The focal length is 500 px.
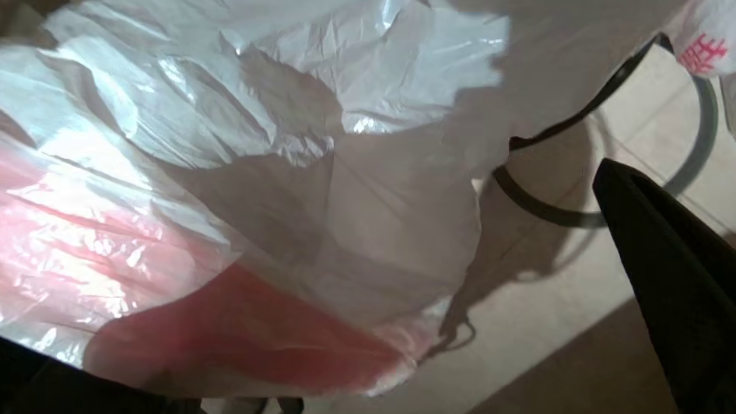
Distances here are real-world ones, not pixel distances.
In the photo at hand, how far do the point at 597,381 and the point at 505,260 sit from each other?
0.263 meters

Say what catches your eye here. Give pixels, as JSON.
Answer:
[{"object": "grey hoop", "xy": [699, 147]}]

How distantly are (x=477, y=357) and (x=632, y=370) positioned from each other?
0.758 feet

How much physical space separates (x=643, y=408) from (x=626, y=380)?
6.2 cm

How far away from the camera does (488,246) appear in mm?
691

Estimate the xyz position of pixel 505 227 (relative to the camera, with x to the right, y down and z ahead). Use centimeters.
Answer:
(18.7, 2.8, 67.3)

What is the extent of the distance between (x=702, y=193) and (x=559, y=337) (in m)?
0.290

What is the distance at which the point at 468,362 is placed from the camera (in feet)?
2.650

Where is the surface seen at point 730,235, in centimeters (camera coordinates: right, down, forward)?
(44.5, 3.5, 58.7)

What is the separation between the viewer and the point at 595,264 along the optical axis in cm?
66.1

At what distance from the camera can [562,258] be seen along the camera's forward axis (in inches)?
26.38

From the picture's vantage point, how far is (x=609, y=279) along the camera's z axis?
2.189 feet

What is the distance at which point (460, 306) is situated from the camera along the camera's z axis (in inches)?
29.88

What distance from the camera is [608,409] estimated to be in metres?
0.781

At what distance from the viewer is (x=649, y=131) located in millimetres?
560
